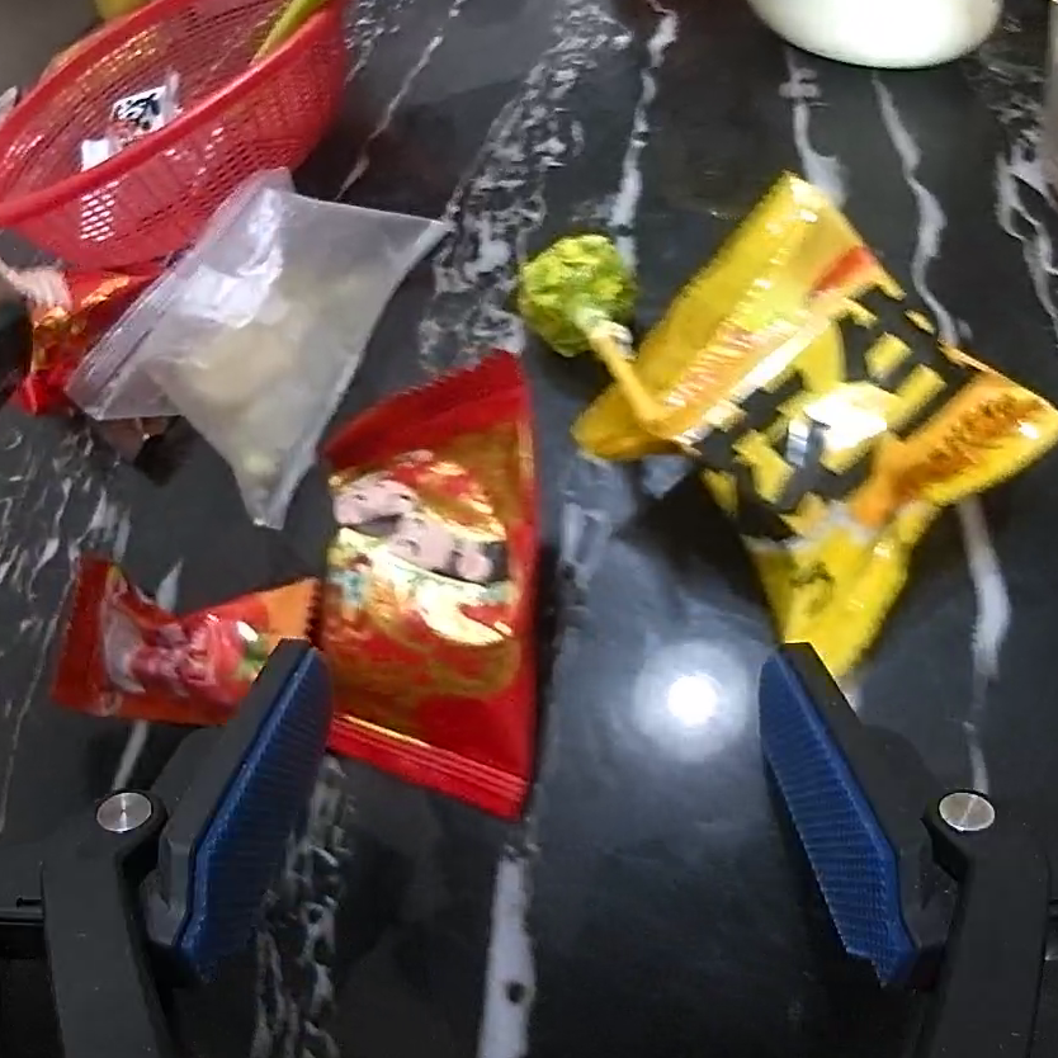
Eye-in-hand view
### To push the yellow packet seen at (826,412) away from the red packet seen at (424,642), should I put my hand on the right or left side of the yellow packet seen at (826,412), as seen from the camera?
Left.

### If this photo were turned upside down, which would then appear higher in it: the yellow packet seen at (826,412) or the red packet seen at (424,642)?
The red packet.

### Suppose the red packet seen at (424,642) is pushed on its left side, camera view. Does it slide toward the yellow packet seen at (826,412)?
Yes.

